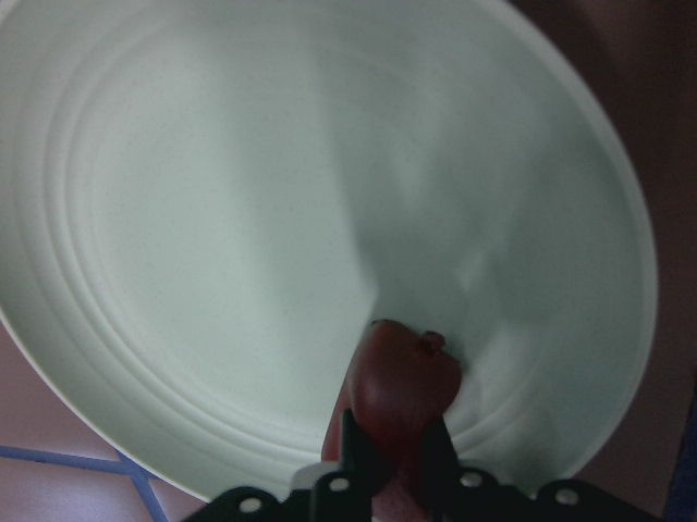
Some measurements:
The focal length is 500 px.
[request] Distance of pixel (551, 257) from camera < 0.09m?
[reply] No.
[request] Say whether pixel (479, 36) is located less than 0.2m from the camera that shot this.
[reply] Yes.
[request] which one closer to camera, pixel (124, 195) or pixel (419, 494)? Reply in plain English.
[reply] Pixel (419, 494), by the look of it.
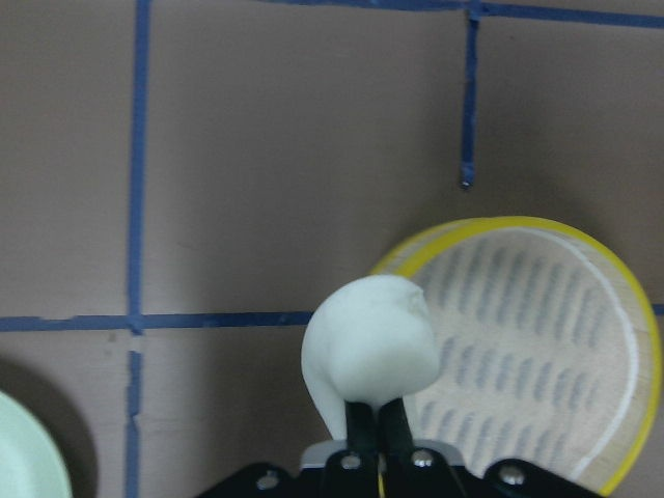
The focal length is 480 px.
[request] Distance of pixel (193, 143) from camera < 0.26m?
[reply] No.
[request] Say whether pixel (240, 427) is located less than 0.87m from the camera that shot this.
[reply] Yes.
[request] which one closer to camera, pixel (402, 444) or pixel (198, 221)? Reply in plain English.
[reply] Pixel (402, 444), by the look of it.
